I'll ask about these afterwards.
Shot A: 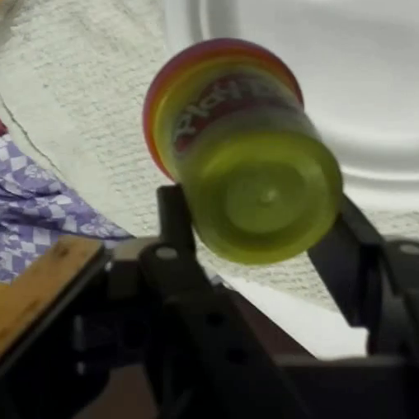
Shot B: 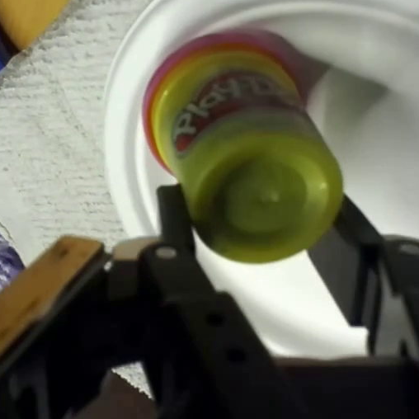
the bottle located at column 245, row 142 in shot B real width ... 3.5 cm.
